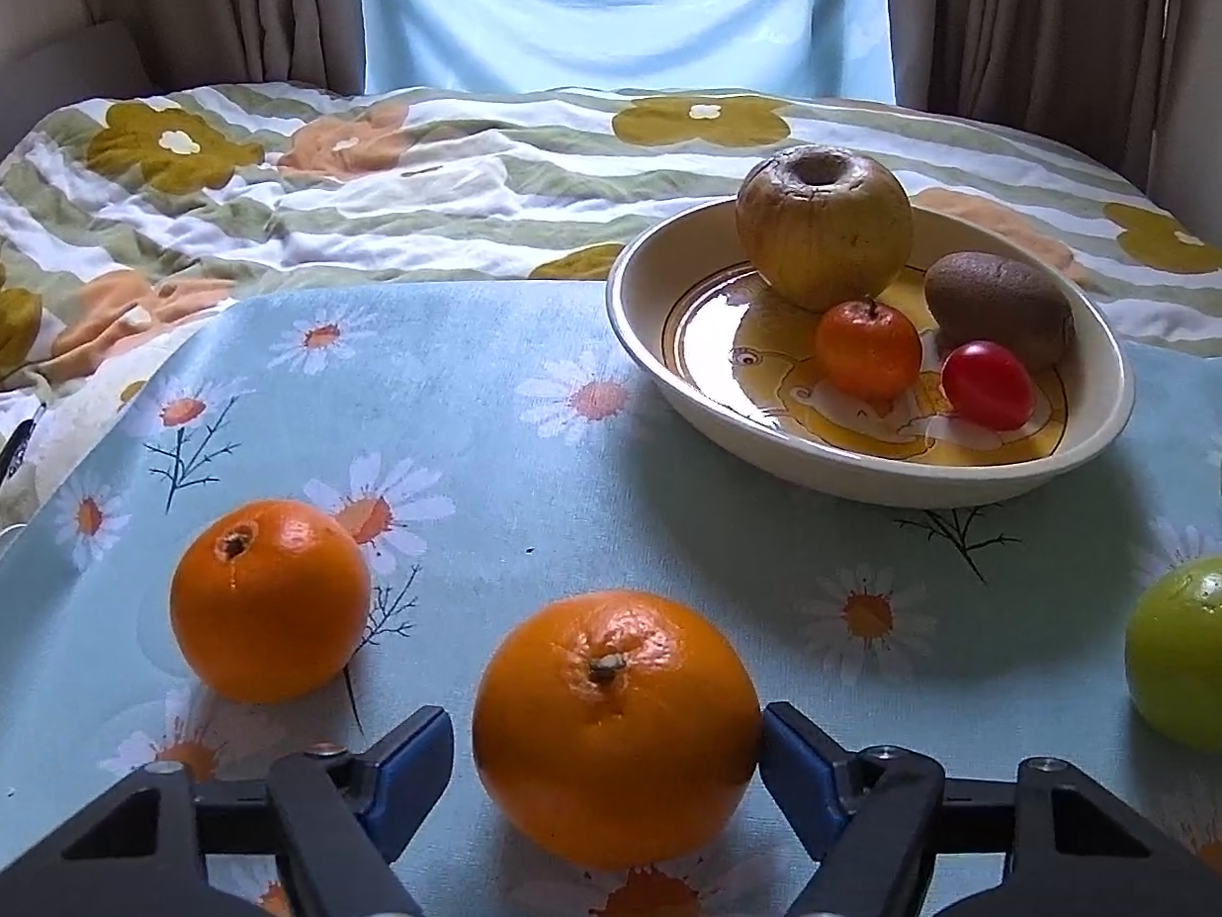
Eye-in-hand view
Need the closer of the large orange near (617, 723) and the table near (517, 420) to the camera. Tell me briefly.
Answer:
The large orange is closer.
Test: the large orange near (617, 723) width greater than 3 cm?
Answer:
Yes
How far would I have to move to get from the large orange near (617, 723) to the flowered quilt near (418, 163) in a straight line in cm? Tell me briefly.
Answer:
About 104.8 cm, straight-line.
